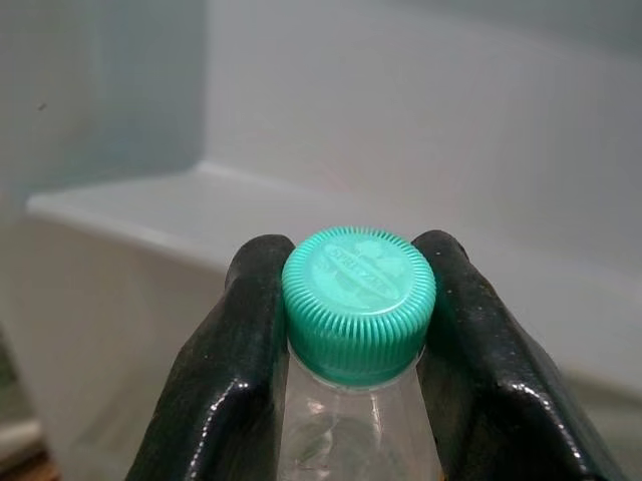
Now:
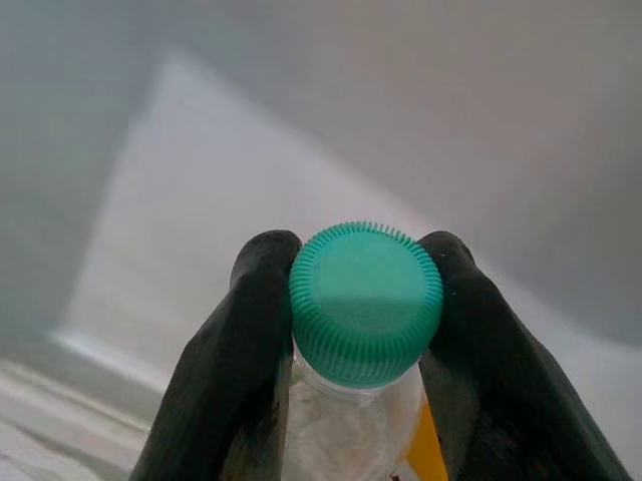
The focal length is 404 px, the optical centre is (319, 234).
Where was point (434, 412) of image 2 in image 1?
on the gripper
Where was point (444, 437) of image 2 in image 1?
on the gripper
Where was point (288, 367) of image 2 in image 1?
on the gripper
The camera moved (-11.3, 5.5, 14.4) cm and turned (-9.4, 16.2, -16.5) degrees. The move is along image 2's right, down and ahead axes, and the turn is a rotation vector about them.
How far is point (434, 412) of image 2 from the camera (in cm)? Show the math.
In image 1: it moves with the camera, so can't triangulate
Estimated depth ≈ 8.0 cm
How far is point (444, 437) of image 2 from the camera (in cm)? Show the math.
In image 1: it moves with the camera, so can't triangulate
Estimated depth ≈ 7.5 cm
